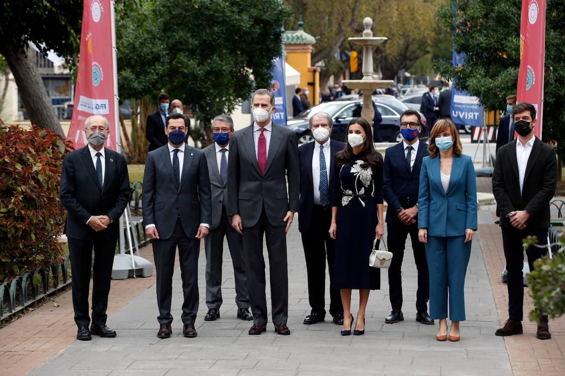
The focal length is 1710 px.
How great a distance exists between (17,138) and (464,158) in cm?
489

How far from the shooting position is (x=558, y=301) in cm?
779

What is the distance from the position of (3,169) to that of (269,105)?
301cm

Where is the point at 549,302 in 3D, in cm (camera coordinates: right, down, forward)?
(120, 52, 770)

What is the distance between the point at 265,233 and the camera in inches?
568

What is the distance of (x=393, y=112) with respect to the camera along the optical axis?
52094 millimetres

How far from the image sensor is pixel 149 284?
1889 cm

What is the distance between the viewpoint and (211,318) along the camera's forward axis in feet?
51.0

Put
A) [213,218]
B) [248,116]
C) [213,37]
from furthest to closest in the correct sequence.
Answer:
[248,116]
[213,37]
[213,218]

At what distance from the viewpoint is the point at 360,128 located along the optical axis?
1418 cm

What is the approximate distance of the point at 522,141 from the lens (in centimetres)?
1424

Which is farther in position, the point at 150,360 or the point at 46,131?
the point at 46,131

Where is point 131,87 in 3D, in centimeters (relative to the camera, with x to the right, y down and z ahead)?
(-294, -196, 3334)

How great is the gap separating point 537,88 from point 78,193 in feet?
18.7

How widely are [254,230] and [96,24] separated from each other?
5.47m

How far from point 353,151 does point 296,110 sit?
46.8 meters

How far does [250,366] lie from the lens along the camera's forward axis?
12.4 m

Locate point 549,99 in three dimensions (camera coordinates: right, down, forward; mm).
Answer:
(4276, -1418, 27437)

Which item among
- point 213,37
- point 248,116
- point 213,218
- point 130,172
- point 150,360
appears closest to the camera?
point 150,360

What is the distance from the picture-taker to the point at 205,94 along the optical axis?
34000 millimetres

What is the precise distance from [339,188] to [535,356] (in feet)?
8.05

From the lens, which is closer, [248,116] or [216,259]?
[216,259]

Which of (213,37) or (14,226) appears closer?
(14,226)
